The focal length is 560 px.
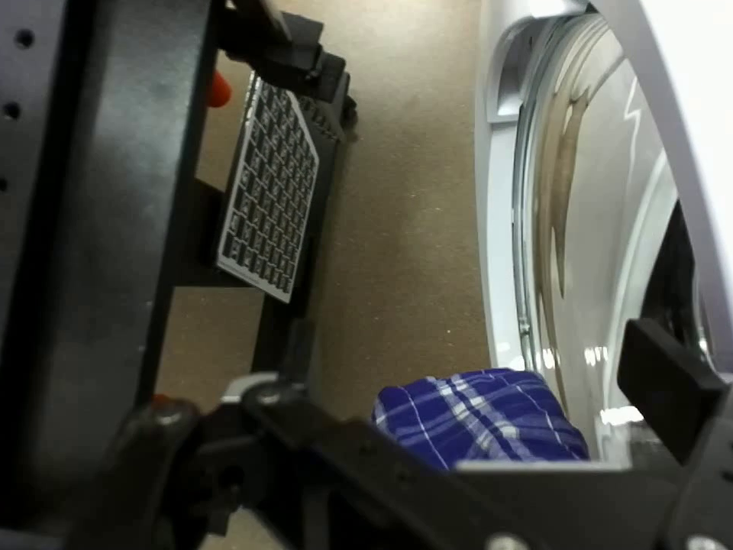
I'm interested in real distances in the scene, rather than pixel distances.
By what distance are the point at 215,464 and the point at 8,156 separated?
13.7 cm

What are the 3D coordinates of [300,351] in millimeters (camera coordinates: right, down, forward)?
(-16, 18, 135)

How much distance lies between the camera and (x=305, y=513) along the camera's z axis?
9.8 cm

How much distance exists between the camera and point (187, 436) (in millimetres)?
102

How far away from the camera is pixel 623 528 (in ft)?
0.272

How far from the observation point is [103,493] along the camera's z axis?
87mm

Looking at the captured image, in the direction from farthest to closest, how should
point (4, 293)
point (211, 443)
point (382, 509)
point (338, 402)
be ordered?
1. point (338, 402)
2. point (4, 293)
3. point (211, 443)
4. point (382, 509)

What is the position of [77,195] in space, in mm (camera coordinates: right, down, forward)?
(-97, -27, 188)

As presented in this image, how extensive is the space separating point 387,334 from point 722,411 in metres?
0.829

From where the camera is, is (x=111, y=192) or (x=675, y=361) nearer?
(x=675, y=361)

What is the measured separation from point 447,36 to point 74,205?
902mm

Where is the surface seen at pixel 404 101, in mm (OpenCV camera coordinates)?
(65, -299, 964)

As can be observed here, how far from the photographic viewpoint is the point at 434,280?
0.932 m

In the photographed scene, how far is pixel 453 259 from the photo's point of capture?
932 millimetres

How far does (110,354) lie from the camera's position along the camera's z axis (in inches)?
7.30

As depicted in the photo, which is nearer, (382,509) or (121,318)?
(382,509)

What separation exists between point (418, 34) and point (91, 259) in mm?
904

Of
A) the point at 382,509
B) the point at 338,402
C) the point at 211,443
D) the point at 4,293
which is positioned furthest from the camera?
the point at 338,402

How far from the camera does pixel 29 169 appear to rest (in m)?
0.182

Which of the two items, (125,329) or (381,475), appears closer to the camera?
(381,475)

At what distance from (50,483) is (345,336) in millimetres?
757

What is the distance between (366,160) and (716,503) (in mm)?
913

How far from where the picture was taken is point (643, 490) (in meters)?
0.091
